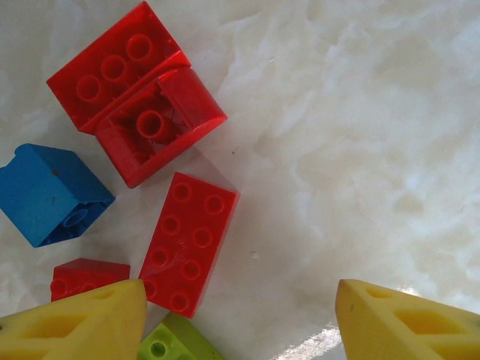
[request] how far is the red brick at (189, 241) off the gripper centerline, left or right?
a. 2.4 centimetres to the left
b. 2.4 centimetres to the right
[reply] a.
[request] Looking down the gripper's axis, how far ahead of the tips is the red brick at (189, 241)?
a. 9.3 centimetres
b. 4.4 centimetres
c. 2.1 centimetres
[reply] b.
